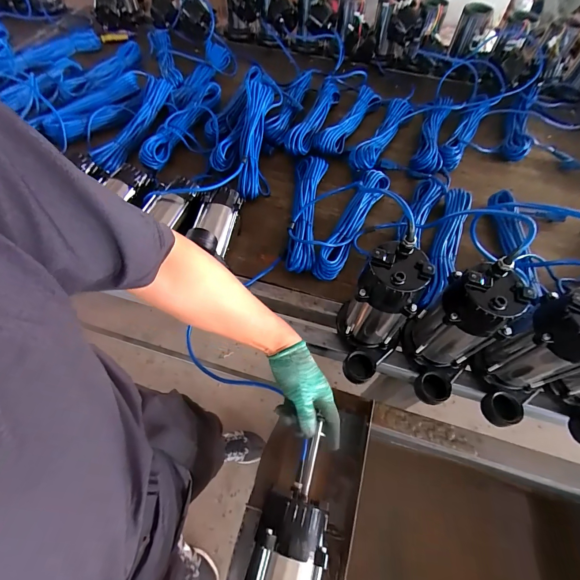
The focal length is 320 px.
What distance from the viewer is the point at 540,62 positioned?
1026 millimetres

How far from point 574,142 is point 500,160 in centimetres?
36.0

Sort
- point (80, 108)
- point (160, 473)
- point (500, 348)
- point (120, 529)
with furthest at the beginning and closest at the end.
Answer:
point (80, 108), point (500, 348), point (160, 473), point (120, 529)

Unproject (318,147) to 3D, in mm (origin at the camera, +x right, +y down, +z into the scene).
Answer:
(79, -393, 878)

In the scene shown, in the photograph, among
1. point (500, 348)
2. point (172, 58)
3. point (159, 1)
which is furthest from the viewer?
point (159, 1)

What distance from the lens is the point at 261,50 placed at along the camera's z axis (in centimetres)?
131.3

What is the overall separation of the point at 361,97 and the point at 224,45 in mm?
577

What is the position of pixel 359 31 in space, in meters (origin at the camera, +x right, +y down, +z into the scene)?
(0.238, -0.891, 1.099)

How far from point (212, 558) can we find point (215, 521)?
99mm

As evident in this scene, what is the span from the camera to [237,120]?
910mm

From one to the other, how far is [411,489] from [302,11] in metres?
1.527

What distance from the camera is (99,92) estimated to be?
95.3cm

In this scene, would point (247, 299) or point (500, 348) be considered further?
point (500, 348)

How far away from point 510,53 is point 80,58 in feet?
4.856

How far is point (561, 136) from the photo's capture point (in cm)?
104.6

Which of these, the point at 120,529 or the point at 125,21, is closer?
the point at 120,529

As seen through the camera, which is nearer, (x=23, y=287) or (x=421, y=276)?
(x=23, y=287)

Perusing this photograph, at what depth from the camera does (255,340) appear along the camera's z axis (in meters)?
0.456

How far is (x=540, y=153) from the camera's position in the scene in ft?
3.097

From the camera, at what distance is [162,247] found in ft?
1.201

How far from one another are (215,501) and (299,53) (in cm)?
174.7

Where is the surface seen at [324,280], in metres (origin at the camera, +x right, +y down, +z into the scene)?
(0.075, -0.022, 0.703)

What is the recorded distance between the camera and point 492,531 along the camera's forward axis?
638 mm
